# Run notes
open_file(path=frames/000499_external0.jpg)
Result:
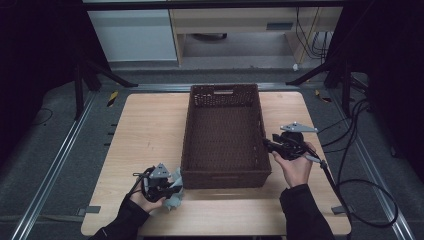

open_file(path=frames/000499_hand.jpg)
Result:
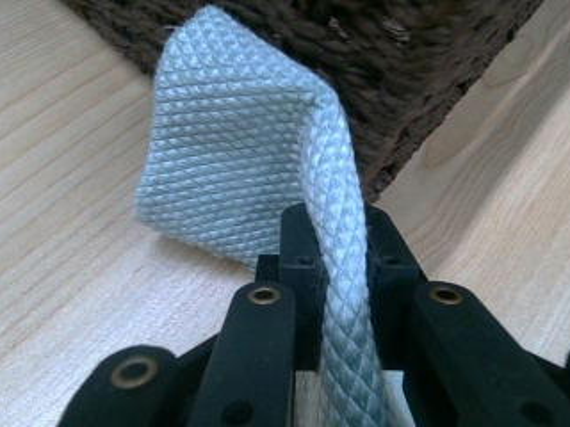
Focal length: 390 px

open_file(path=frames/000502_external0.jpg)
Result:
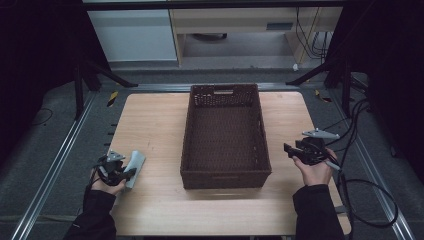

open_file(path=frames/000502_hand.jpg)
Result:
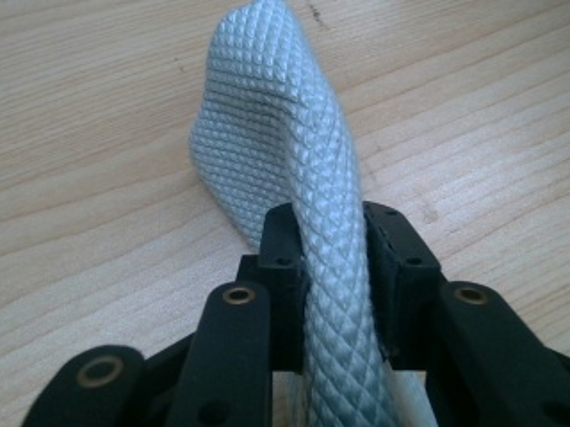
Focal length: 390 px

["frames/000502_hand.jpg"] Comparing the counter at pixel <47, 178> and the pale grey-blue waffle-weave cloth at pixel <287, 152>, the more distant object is the counter.
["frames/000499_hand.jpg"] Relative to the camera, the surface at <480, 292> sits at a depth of 13.4 cm.
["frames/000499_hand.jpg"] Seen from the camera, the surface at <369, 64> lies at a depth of 9.1 cm.
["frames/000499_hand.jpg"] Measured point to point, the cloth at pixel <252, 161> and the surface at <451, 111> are 11.1 cm apart.
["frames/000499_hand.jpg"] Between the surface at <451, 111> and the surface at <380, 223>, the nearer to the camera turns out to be the surface at <380, 223>.
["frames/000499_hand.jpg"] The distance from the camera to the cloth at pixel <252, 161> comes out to 9.4 cm.
